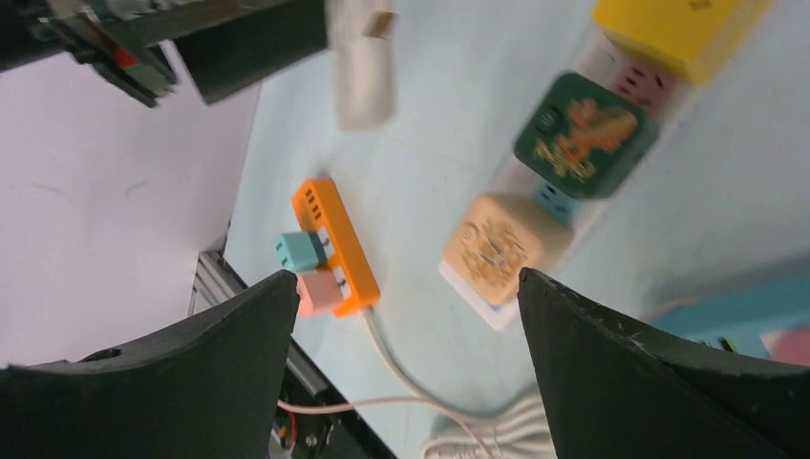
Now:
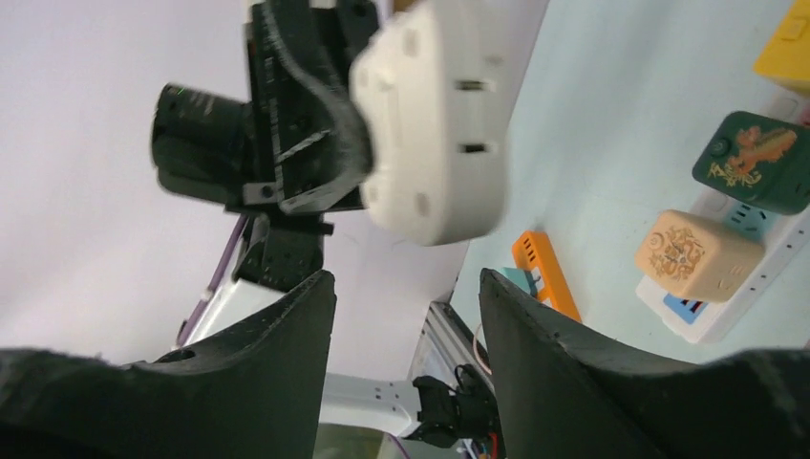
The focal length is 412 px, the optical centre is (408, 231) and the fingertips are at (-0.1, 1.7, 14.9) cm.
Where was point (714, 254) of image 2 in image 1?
[536, 260]
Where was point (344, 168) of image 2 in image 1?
out of view
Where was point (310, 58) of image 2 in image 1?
out of view
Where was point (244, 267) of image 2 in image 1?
out of view
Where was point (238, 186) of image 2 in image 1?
out of view
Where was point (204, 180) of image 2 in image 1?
out of view
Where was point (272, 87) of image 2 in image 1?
out of view
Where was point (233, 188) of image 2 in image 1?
out of view
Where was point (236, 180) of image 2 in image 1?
out of view
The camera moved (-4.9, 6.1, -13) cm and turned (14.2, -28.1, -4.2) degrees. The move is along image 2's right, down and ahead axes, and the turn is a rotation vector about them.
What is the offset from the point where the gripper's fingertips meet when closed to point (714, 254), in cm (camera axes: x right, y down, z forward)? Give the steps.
In image 1: (536, 260)
Lens distortion: small
With the camera's turn undone = (536, 260) rotated by (-14.2, 28.1, 4.2) degrees = (839, 425)
Parallax in y = 425 - 254 = 171 px
Pixels from centre = 425 - 231 = 194 px
Depth = (focal length · move down - pixels from centre · move ahead) / parallax = (412 · 6.1 - 194 · (-13)) / 171 = (2513.2 - (-2522)) / 171 = 5035.2 / 171 = 29.4 cm
Right of the camera ≈ 22.2 cm
Down from the camera ≈ 1.7 cm
From the fingertips = (right, down, depth) - fingertips = (22.2, 1.7, 29.4) - (-0.1, 1.7, 14.9) = (22.3, 0.0, 14.5) cm
Is that point where the fingertips would close? no
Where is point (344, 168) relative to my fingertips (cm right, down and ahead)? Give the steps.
In image 1: out of view, so can't triangulate
Depth by eye ≈ 13.9 cm
Right of the camera = (x - centre x) · depth / focal length = (344 - 408) · 13.9 / 412 = -2.2 cm
Down from the camera = (y - centre y) · depth / focal length = (168 - 231) · 13.9 / 412 = -2.1 cm
From the fingertips = (right, down, depth) - fingertips = (-2.2, -2.1, 13.9) - (-0.1, 1.7, 14.9) = (-2.1, -3.8, -1.0) cm
Is that point where the fingertips would close? no
